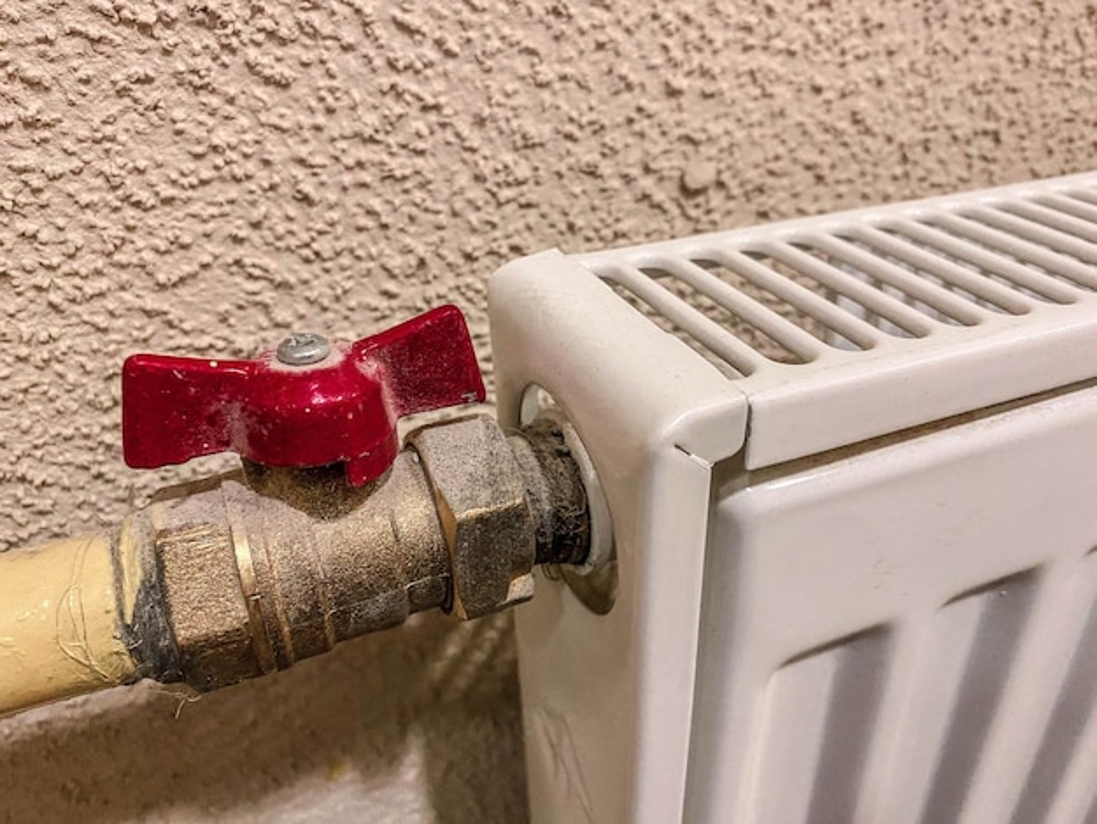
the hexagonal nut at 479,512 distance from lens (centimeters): 21.8
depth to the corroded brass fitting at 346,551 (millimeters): 215
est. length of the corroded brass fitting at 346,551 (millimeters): 68
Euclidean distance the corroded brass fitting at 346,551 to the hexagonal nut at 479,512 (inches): 0.8
